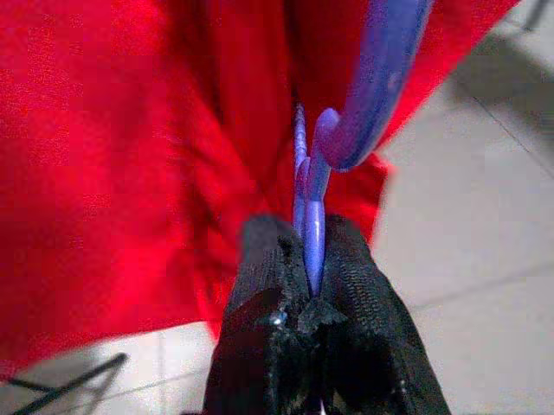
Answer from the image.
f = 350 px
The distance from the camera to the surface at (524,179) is 36.0 in.
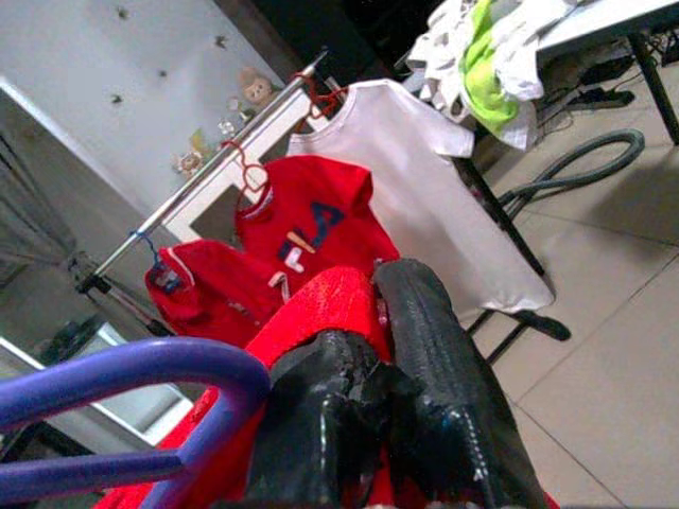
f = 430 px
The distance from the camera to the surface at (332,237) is 39.1 in.
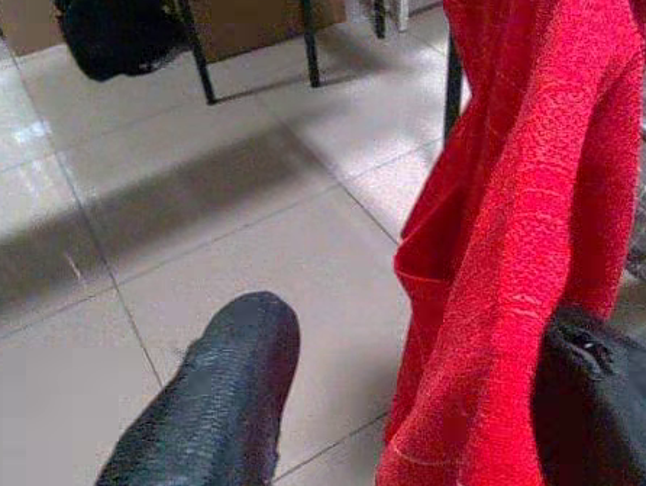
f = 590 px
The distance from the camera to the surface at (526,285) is 3.0 in.
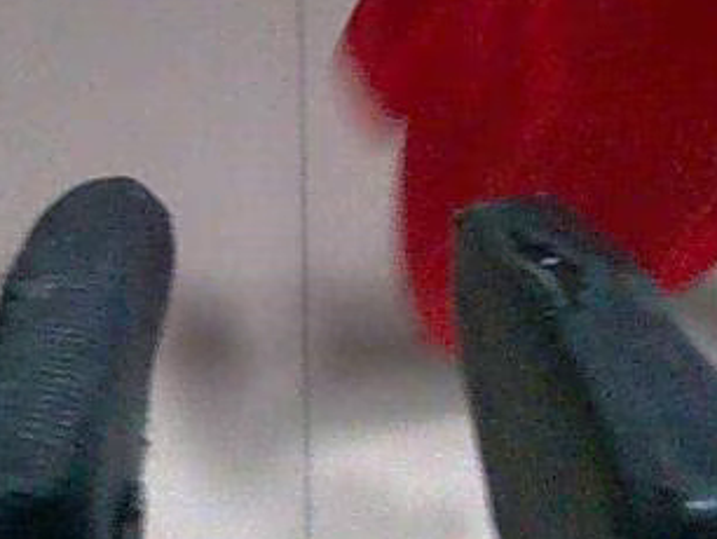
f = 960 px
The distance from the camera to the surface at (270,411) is 37.5 in.
